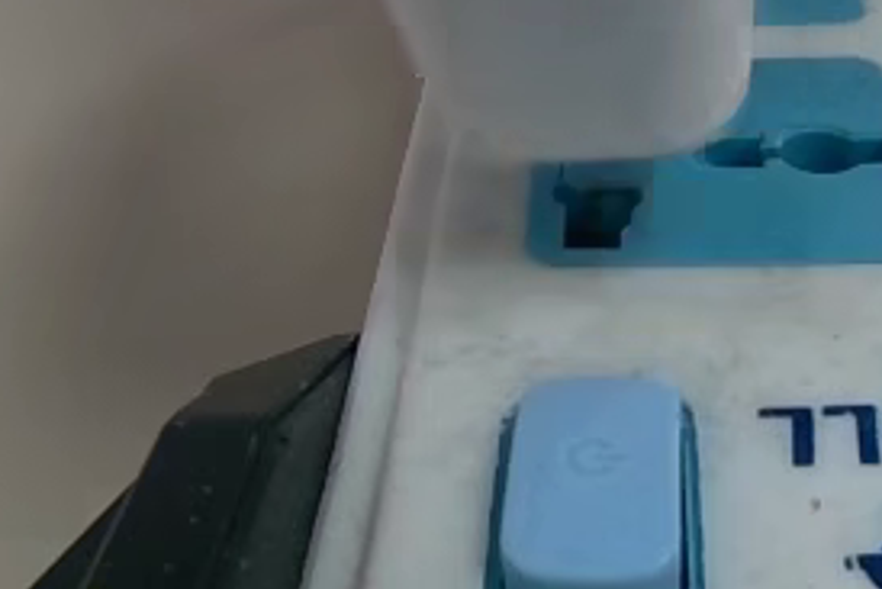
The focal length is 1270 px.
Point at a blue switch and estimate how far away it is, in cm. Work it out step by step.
Location: (597, 494)
Endpoints: (494, 506), (687, 506)
Size in the image = 687 − 494 = 193 px
True size ≈ 1.1 cm
Depth = focal length × true size / size in the image = 1270 × 1.1 / 193 = 7.2 cm
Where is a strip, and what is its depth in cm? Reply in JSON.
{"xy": [861, 577], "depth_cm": 7.5}
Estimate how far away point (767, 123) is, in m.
0.113
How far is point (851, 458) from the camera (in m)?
0.082
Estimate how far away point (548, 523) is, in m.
0.074
